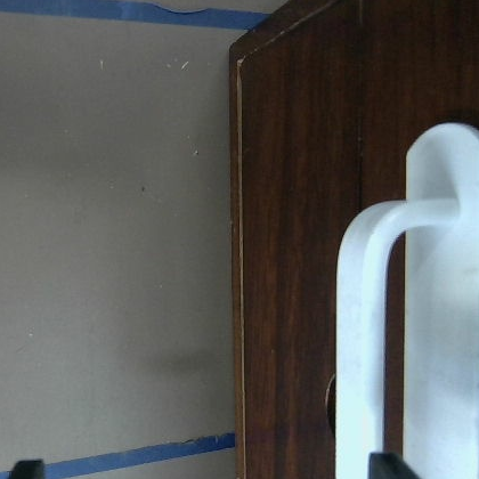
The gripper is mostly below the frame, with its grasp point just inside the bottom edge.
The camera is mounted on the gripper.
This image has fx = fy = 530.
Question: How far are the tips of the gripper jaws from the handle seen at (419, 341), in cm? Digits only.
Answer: 7.5

